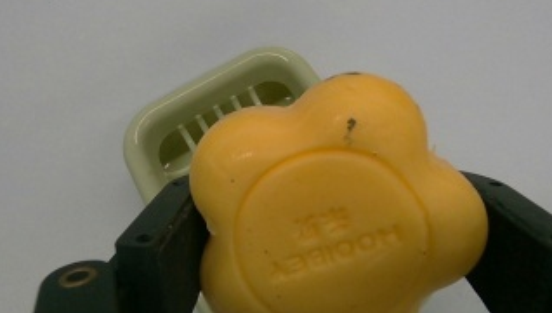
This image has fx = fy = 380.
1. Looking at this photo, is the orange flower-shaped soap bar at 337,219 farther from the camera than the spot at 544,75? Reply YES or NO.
NO.
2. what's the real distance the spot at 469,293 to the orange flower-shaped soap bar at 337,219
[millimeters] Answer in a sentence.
The actual distance between the spot at 469,293 and the orange flower-shaped soap bar at 337,219 is close to 120mm.
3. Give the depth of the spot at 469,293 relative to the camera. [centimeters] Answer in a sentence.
The distance between the lens and the spot at 469,293 is 15.2cm.
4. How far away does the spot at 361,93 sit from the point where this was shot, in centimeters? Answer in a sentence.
The spot at 361,93 appears at a camera distance of 6.8cm.
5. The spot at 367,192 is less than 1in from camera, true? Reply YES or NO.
NO.
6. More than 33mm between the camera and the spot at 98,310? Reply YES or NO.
YES.
